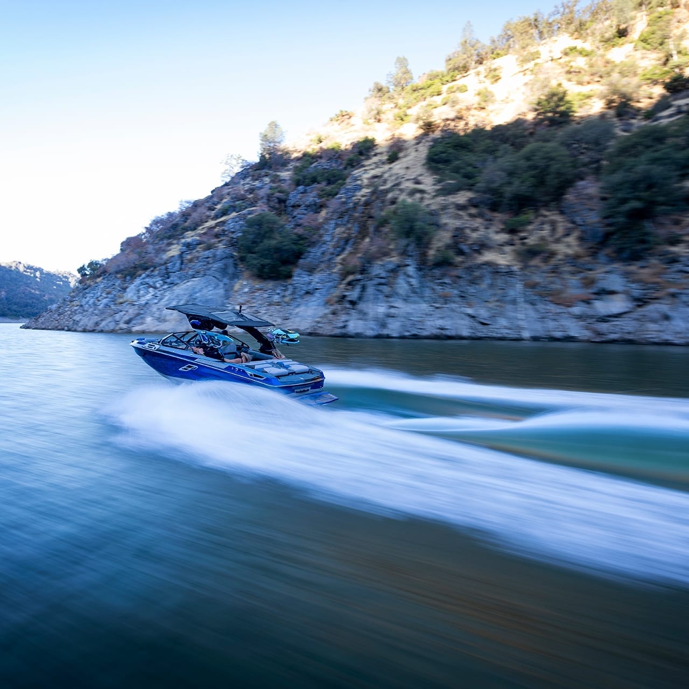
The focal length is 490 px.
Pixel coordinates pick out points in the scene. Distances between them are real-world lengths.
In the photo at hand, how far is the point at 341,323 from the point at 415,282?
19.1 feet

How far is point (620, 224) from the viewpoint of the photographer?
26516 mm

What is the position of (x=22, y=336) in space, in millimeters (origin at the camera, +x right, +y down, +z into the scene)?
(-27418, -711, 41469)

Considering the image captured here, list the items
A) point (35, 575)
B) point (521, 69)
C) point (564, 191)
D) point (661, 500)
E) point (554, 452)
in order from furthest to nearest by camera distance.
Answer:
point (521, 69) → point (564, 191) → point (554, 452) → point (661, 500) → point (35, 575)

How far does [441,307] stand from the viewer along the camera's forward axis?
30.6m

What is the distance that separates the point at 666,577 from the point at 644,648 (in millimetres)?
1143

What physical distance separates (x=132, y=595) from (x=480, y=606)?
105 inches

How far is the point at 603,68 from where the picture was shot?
4216 cm

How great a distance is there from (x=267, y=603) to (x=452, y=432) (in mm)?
5457

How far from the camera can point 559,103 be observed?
38.0m

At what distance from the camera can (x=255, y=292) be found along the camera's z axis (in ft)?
136

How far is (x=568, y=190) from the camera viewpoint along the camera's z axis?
31.2m

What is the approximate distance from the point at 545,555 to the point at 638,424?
5717 millimetres

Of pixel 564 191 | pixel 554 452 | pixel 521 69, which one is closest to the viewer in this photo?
pixel 554 452

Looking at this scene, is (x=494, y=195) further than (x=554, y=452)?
Yes

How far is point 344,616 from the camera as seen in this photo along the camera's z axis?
3.48 meters

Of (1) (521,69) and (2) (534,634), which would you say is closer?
(2) (534,634)

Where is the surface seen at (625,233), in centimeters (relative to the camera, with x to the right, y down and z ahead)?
(1527, -605, 2647)

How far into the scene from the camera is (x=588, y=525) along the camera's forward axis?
16.2ft

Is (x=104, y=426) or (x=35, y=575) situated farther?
(x=104, y=426)

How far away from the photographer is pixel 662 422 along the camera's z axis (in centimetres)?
881

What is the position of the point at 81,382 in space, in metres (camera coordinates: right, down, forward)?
(-7.85, 1.13, 14.52)

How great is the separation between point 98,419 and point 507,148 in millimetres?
36147
